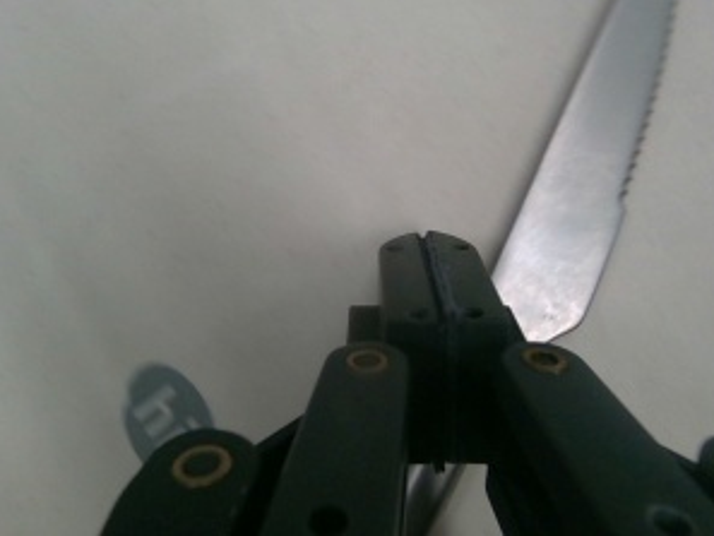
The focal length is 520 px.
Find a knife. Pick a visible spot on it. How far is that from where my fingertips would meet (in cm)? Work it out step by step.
Where the fingertips would meet: pixel (415, 287), depth ≈ 11.2 cm
Knife: pixel (590, 188), depth ≈ 11.0 cm
Ahead = object depth − fingertip depth = 11.0 − 11.2 = -0.2 cm
Right of the fingertips ≈ 3.7 cm
Down from the fingertips ≈ -2.1 cm
Total distance = √(ahead² + right² + down²) = √((-0.2)² + 3.7² + (-2.1)²) = 4.3 cm
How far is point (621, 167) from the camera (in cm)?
11.0
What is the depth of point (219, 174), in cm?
11.5
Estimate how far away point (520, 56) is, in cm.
11.3
